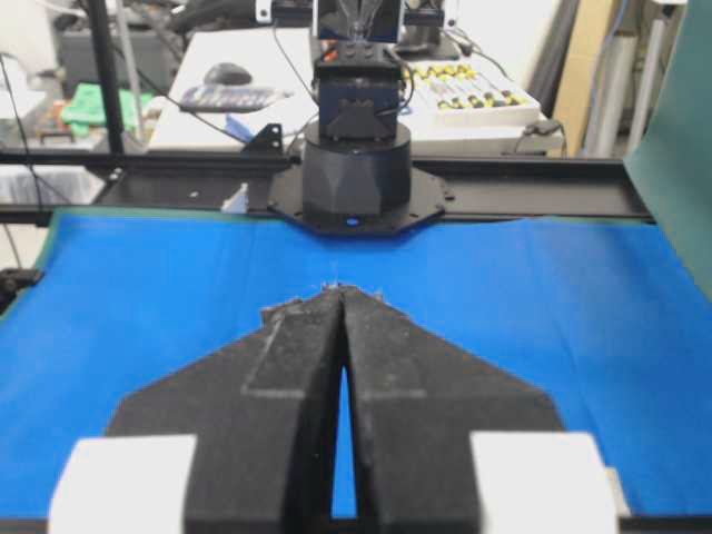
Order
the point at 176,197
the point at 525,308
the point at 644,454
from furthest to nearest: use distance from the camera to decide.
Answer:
the point at 176,197
the point at 525,308
the point at 644,454

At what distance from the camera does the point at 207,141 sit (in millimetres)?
1137

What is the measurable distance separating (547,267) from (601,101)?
240.5cm

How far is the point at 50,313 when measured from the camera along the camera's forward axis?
654 millimetres

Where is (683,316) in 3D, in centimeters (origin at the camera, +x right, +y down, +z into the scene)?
(31.3, 3.7, 68.0)

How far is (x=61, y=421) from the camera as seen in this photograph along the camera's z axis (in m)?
0.537

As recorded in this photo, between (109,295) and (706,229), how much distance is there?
591mm

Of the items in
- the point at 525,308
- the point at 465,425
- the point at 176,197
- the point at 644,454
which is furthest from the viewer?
the point at 176,197

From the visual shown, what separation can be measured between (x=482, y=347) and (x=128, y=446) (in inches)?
22.76

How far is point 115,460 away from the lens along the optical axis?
2.69 inches

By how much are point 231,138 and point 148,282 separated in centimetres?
49.7

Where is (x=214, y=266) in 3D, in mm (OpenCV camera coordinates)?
(-139, -11, 732)

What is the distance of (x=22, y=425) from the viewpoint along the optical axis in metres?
0.530

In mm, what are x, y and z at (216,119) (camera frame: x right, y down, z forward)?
(-230, -269, 1232)

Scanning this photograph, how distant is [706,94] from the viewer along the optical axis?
28.57 inches

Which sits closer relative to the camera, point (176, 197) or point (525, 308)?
point (525, 308)

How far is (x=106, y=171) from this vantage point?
3.130 ft

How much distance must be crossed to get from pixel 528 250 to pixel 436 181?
171 millimetres

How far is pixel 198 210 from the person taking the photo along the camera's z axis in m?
0.836

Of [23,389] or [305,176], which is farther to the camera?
[305,176]

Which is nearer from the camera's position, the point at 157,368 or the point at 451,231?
the point at 157,368

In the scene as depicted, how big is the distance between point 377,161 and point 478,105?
49.2 cm

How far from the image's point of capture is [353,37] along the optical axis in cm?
69.3
